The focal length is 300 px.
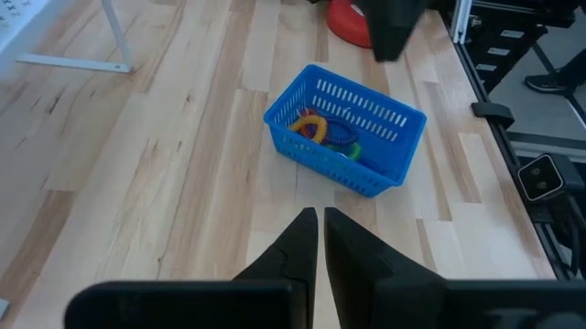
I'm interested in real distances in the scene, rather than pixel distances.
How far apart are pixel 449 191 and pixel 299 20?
380 millimetres

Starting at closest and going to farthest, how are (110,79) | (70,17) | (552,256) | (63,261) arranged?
(63,261) → (552,256) → (110,79) → (70,17)

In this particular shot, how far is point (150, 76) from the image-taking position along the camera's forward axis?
40.4 centimetres

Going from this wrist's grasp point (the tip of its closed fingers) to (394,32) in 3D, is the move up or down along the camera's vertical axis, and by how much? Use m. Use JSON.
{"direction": "up", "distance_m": 0.153}

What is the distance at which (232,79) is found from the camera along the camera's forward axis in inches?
16.49

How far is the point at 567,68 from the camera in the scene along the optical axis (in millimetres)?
2197

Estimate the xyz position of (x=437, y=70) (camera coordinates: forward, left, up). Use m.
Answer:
(0.488, -0.236, 0.161)

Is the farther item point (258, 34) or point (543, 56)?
point (543, 56)

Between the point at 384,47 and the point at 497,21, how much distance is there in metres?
0.493

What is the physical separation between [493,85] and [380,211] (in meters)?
0.641

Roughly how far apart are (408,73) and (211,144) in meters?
0.333

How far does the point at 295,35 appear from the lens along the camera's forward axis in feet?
1.633

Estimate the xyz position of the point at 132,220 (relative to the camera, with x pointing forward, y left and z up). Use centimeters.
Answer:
(29.1, 16.1, -5.2)

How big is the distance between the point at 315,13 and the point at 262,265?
1.877 feet

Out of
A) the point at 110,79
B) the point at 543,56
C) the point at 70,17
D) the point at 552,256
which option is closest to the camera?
the point at 552,256

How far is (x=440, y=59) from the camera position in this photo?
0.508 meters

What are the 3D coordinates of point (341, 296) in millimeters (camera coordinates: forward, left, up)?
(81, -13, -35)

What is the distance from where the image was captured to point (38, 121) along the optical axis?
1.125ft

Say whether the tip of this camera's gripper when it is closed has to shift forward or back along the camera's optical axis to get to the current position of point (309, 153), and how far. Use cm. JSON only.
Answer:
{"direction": "forward", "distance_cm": 20.9}

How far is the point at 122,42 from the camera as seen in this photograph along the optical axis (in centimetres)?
37.7

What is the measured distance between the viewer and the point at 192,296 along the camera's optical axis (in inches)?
1.37

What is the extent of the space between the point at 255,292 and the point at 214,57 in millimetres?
460

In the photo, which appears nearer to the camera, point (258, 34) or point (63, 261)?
point (63, 261)

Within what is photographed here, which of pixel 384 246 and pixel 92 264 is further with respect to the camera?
pixel 92 264

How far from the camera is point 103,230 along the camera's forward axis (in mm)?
282

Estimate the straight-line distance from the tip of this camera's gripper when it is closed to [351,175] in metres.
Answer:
0.208

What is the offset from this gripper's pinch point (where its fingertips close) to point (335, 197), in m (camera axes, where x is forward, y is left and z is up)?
(0.222, -0.035, -0.015)
